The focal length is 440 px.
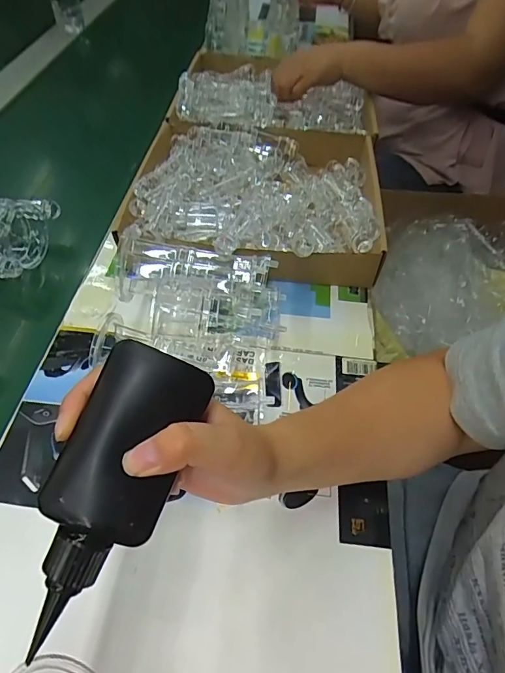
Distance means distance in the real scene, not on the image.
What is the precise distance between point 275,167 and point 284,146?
4.2cm

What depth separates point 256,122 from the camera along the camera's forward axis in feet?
2.21

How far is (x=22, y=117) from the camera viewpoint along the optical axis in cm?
124.2

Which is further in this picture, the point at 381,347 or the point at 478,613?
the point at 381,347

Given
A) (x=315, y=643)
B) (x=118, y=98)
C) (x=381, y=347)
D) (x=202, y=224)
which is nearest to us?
(x=315, y=643)

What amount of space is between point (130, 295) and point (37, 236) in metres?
0.24

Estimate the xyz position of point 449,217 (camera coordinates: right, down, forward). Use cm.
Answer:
(36.4, -22.0, 81.7)

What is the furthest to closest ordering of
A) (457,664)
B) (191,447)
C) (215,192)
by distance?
(215,192)
(457,664)
(191,447)

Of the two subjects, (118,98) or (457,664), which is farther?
(118,98)

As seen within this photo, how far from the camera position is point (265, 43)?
92.6 cm

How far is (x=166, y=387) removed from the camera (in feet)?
0.70

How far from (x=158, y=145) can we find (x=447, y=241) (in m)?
0.47

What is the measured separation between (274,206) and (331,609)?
44.7 centimetres

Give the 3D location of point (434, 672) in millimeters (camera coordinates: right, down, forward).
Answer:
(156, 288, 379)

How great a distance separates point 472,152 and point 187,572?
0.86 m

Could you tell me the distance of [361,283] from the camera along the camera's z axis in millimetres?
517

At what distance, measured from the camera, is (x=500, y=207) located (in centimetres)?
79.2

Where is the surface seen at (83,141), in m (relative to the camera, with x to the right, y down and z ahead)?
(-0.493, -0.569, 1.285)

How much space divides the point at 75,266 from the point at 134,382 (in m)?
0.46

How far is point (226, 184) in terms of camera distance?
1.920ft

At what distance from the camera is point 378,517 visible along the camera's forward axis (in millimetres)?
357

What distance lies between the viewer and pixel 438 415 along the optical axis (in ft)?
1.17

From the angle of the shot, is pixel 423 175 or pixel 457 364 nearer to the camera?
pixel 457 364
